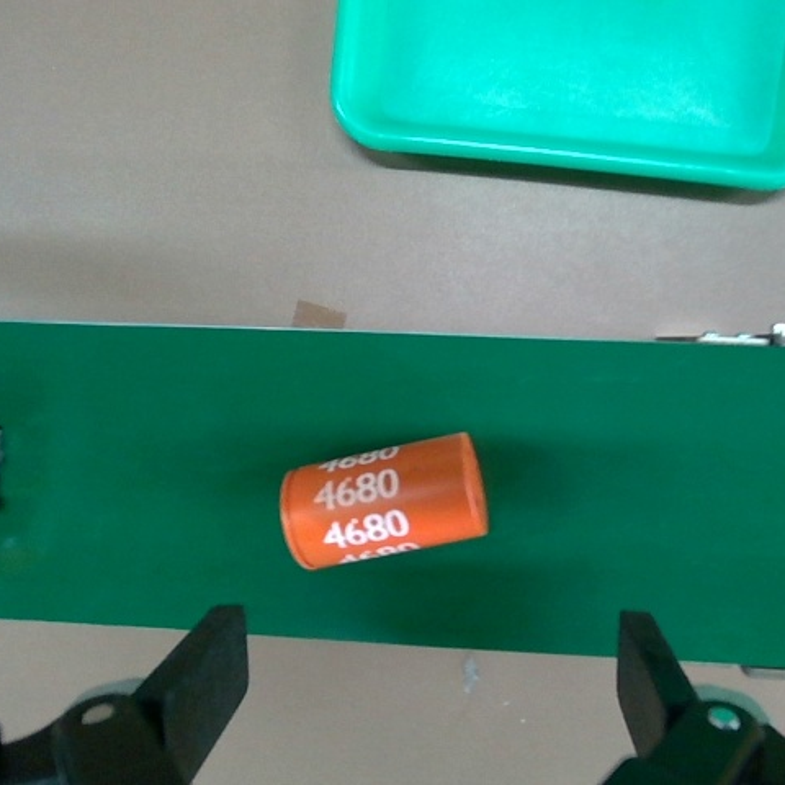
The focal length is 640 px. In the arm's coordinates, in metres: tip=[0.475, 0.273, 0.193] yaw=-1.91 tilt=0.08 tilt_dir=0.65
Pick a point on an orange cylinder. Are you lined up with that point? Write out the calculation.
Orange cylinder: pixel (408, 497)
Spot straight below the gripper: (465, 534)
Offset right in the image ≈ -0.021 m
Offset up in the image ≈ 0.016 m
Image right, in the arm's axes = (cos(yaw), sin(yaw)) = (cos(-1.91), sin(-1.91)) = (-0.333, -0.943)
Image up, in the arm's axes = (-sin(yaw), cos(yaw)) = (0.943, -0.333)
Move = offset right * image right + offset up * image up = -0.021 * (-0.333, -0.943) + 0.016 * (0.943, -0.333) = (0.022, 0.014) m
Goal = tip + move = (0.475, 0.273) + (0.022, 0.014) = (0.497, 0.287) m
Length of the move = sqrt(0.022^2 + 0.014^2) = 0.026 m
Lined up (within 0.02 m)? 0.026 >= 0.02, so no
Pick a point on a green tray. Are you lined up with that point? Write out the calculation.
Green tray: pixel (707, 90)
Spot straight below the gripper: (465, 534)
Offset right in the image ≈ 0.123 m
Offset up in the image ≈ 0.208 m
Image right, in the arm's axes = (cos(yaw), sin(yaw)) = (cos(-1.91), sin(-1.91)) = (-0.333, -0.943)
Image up, in the arm's axes = (-sin(yaw), cos(yaw)) = (0.943, -0.333)
Move = offset right * image right + offset up * image up = 0.123 * (-0.333, -0.943) + 0.208 * (0.943, -0.333) = (0.155, -0.185) m
Goal = tip + move = (0.475, 0.273) + (0.155, -0.185) = (0.630, 0.088) m
Length of the move = sqrt(0.155^2 + (-0.185)^2) = 0.241 m
Lined up (within 0.02 m)? 0.241 >= 0.02, so no
